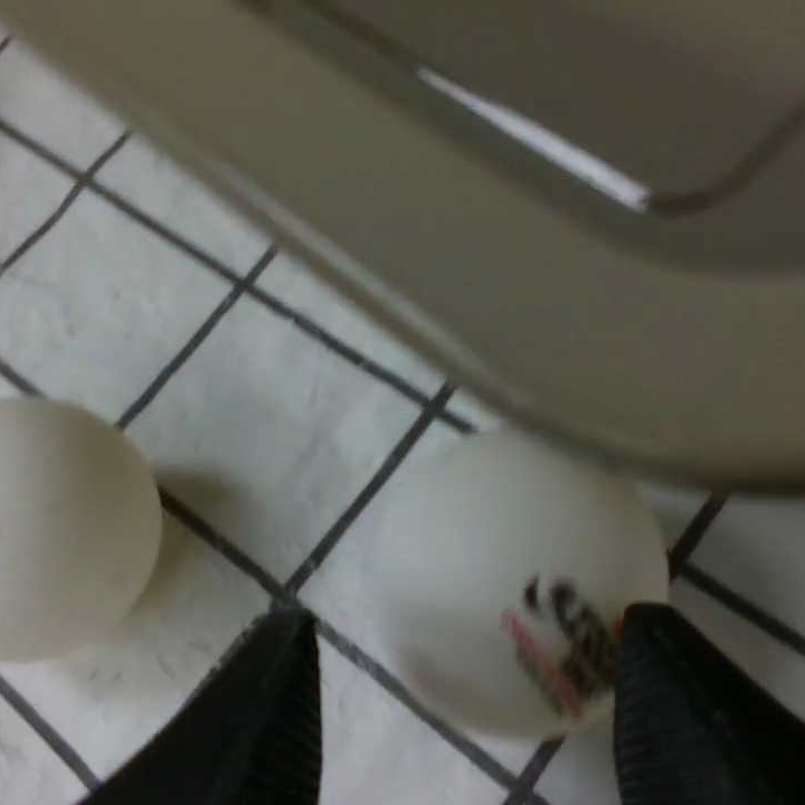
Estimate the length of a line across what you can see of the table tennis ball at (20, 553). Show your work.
Actual size ≈ 3.8 cm
Endpoints: (20, 399), (20, 660)
Size in pixels = 660 − 399 = 261 px
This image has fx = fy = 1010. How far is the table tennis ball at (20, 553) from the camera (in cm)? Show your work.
Depth = focal length × actual size / size in pixels = 1010 × 3.8 / 261 = 14.7 cm
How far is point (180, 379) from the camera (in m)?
0.189
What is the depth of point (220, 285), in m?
0.196
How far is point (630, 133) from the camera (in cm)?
19.2
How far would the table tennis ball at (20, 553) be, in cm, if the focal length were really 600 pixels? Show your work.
Depth = focal length × actual size / size in pixels = 600 × 3.8 / 261 = 8.7 cm
